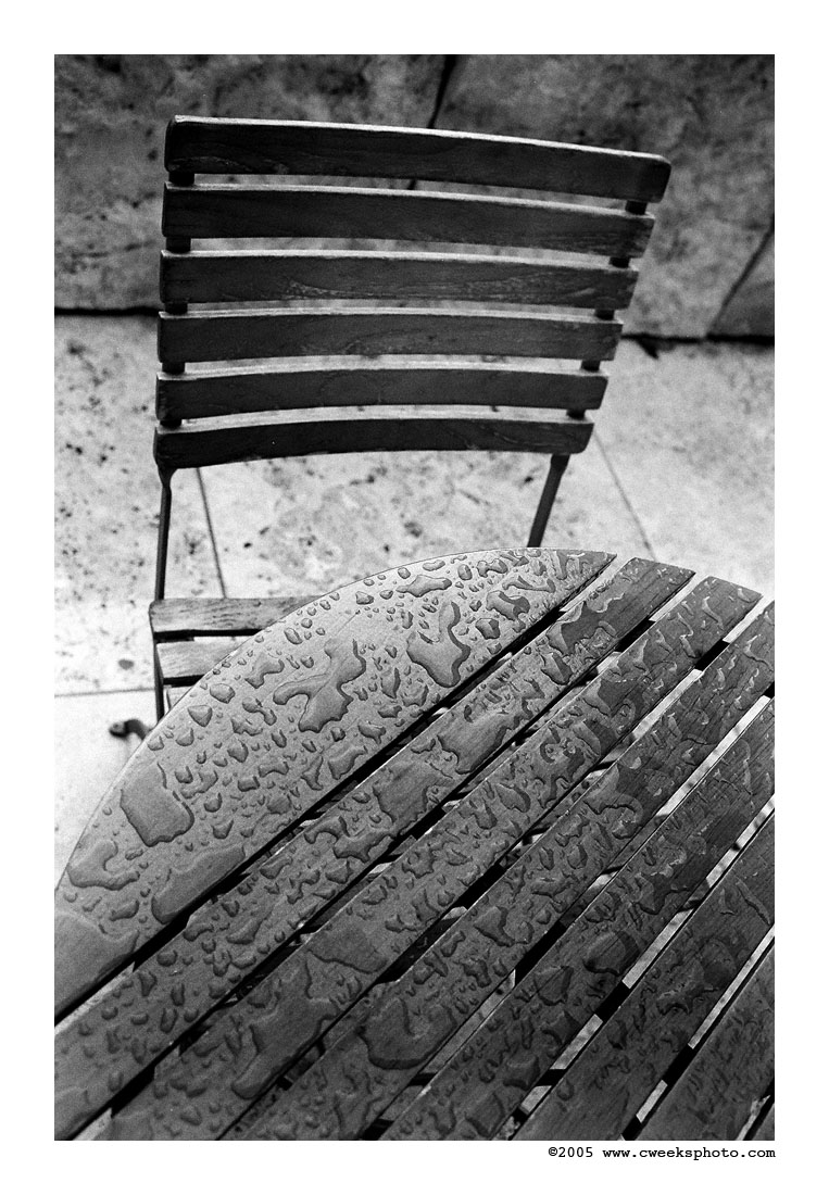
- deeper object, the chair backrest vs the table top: the chair backrest
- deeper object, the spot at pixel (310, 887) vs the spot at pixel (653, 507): the spot at pixel (653, 507)
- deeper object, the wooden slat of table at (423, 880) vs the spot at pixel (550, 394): the spot at pixel (550, 394)
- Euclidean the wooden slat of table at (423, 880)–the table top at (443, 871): 1.5 centimetres
